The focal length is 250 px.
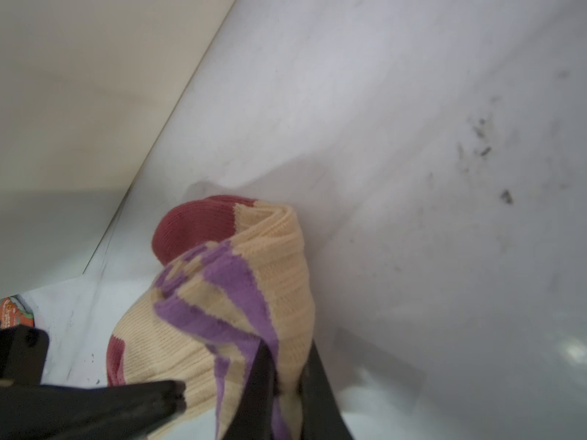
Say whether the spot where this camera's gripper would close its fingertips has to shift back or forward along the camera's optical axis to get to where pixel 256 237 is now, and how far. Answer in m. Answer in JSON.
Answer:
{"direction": "back", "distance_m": 0.018}

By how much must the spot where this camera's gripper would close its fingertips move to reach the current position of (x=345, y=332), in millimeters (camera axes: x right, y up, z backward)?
(25, 4, -5)

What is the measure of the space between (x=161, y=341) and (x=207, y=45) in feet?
0.456

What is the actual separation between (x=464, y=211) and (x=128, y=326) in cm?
15.8

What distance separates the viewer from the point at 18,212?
0.132 m

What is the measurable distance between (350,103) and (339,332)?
0.082 meters

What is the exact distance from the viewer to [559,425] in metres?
0.072

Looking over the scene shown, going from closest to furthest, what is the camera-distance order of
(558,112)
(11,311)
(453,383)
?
1. (558,112)
2. (453,383)
3. (11,311)

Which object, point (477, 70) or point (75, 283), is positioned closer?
point (477, 70)

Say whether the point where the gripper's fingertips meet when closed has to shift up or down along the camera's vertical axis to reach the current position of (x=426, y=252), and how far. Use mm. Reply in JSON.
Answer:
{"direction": "up", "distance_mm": 36}

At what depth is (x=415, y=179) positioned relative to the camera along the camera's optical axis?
79 millimetres

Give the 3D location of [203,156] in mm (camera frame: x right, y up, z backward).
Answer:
(-47, 31, -125)

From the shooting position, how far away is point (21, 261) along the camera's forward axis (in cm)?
17.0

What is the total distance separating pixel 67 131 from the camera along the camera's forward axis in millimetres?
110

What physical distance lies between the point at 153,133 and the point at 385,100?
12.7 centimetres

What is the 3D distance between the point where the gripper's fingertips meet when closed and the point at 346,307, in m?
0.029

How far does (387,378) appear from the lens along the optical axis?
0.311ft

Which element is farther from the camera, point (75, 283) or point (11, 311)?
point (11, 311)

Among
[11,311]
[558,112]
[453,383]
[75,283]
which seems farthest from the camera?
[11,311]

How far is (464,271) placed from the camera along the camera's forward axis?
0.077 metres

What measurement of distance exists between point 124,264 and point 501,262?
224mm

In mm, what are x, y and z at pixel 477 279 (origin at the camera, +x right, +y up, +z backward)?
(54, -16, -75)

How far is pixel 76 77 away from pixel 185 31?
4.7 cm

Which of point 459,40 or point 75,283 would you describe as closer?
point 459,40

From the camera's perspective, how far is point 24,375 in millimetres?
108

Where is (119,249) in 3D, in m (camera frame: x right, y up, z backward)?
(-0.137, -0.021, -0.190)

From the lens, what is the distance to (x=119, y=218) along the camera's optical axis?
18.4 cm
